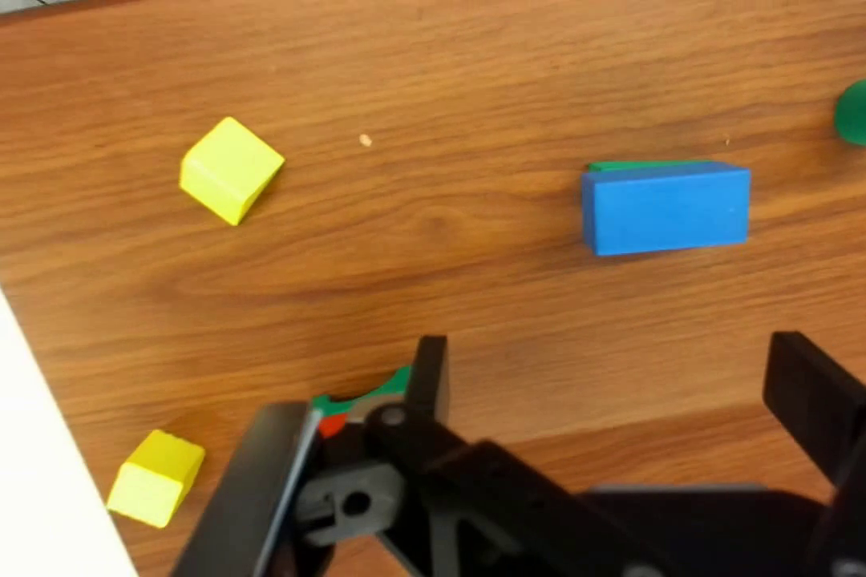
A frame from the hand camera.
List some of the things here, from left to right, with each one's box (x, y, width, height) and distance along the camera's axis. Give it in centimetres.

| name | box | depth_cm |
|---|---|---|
| yellow cube | [107, 430, 98, 98] | 29.1 |
| yellow cube | [180, 117, 105, 108] | 26.2 |
| blue rectangular block | [582, 162, 169, 94] | 24.4 |

